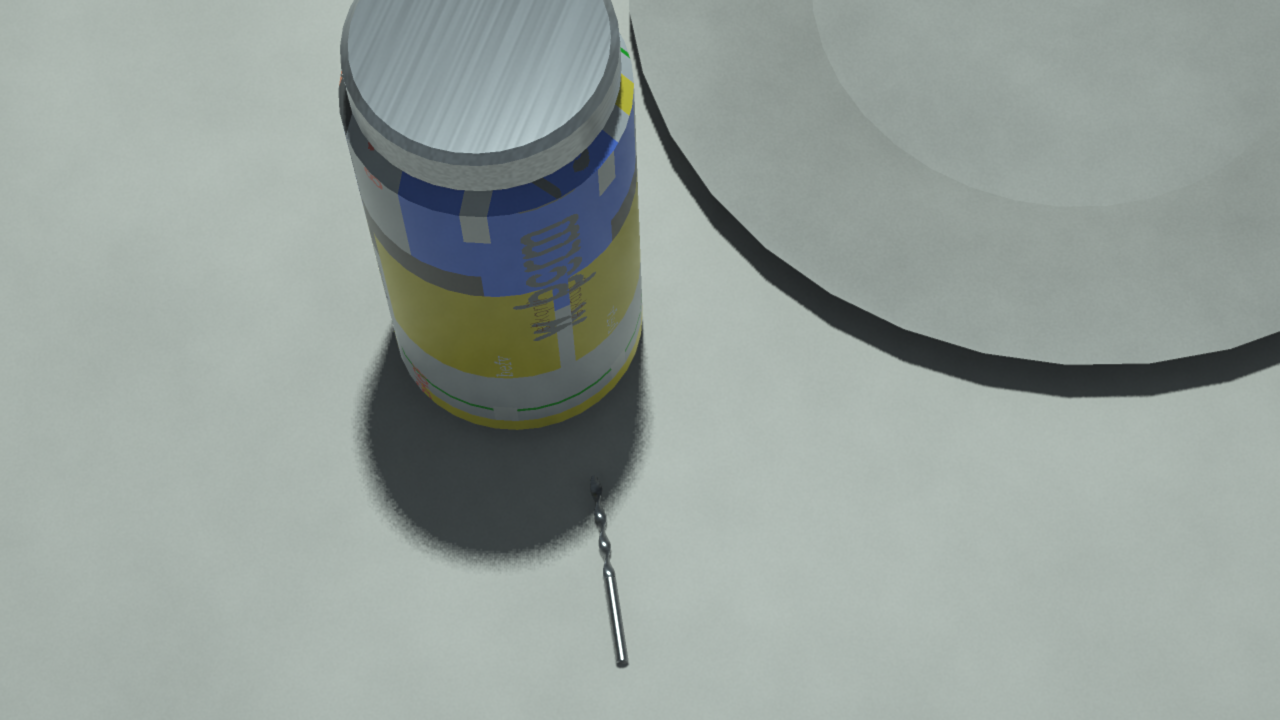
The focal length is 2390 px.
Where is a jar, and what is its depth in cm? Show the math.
Position in the image: (499, 197)
Edge pixels: (366, 217), (638, 207)
Span in the image = sqrt((638 - 366)^2 + (217 - 207)^2) = 272 px
Actual span ≈ 6.6 cm
Distance from the camera = focal length * actual span / span in the image = 2390 * 6.6 / 272 = 58.0 cm
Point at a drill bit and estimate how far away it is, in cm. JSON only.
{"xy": [609, 577], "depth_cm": 62.4}
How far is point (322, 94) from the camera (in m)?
0.692
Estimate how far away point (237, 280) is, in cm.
66.7
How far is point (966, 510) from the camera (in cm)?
63.3
